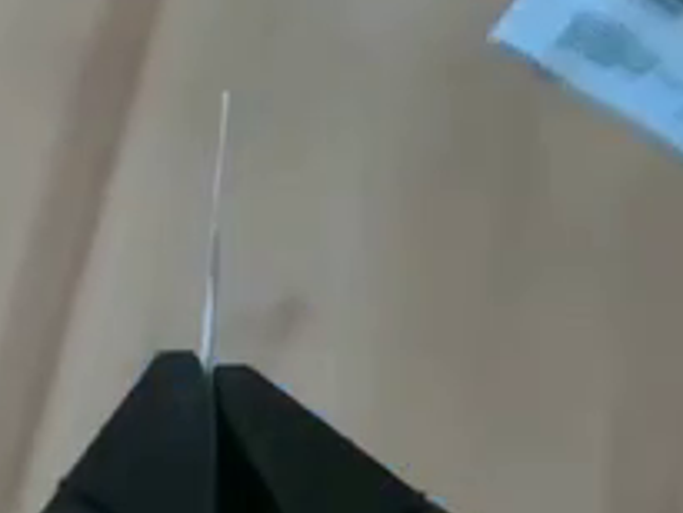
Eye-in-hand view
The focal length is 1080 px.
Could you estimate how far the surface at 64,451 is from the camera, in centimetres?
16.6
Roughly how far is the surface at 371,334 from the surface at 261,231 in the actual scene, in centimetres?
2.5
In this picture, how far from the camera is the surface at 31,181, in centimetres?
18.4
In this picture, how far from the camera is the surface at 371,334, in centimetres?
18.2
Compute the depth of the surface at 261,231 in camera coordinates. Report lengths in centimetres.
18.7
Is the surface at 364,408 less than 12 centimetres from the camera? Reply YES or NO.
NO.
